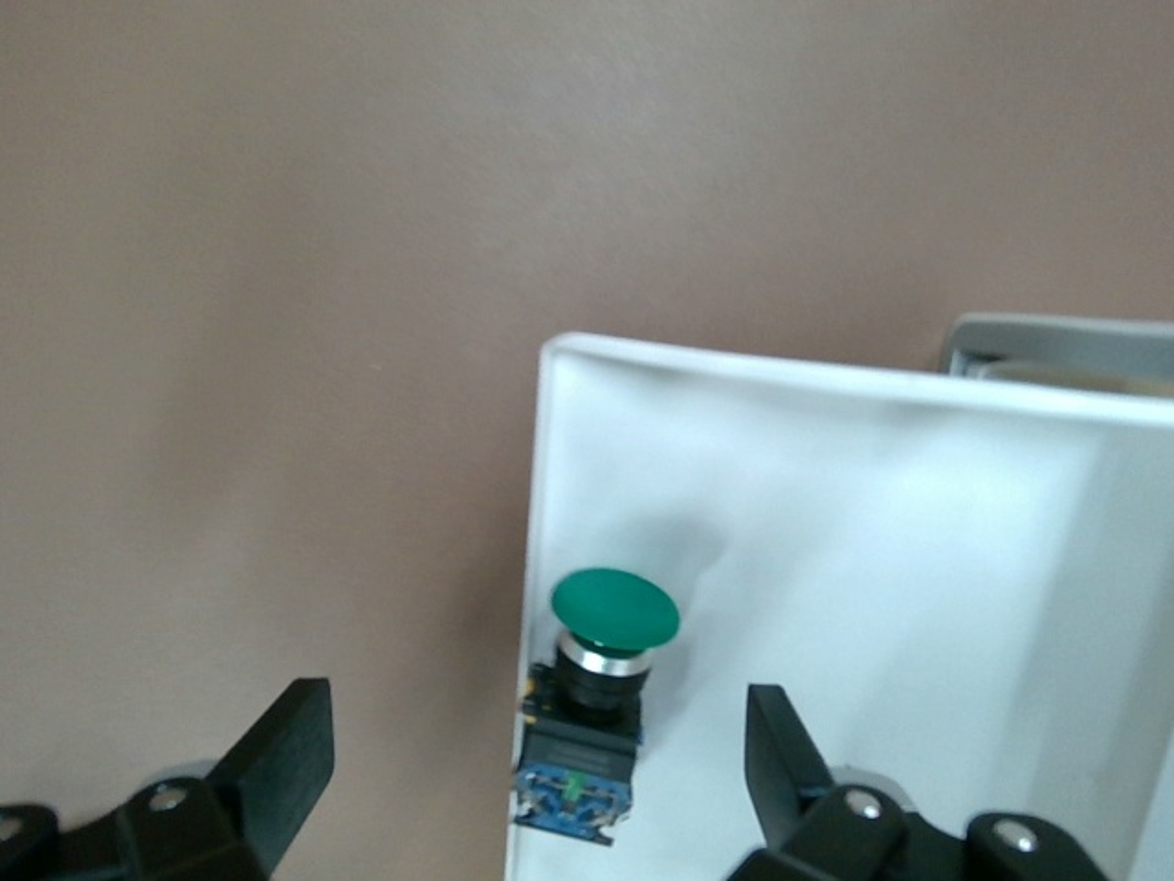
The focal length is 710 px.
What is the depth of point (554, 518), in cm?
22.5
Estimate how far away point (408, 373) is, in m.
0.30
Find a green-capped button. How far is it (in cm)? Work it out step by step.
Position in the image: (609, 606)
Edge pixels: (554, 610), (677, 610)
Apparent size = 677 - 554 = 123 px
Physical size ≈ 3.6 cm
Depth = focal length * physical size / apparent size = 710 * 3.6 / 123 = 20.8 cm
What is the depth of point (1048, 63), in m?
0.26
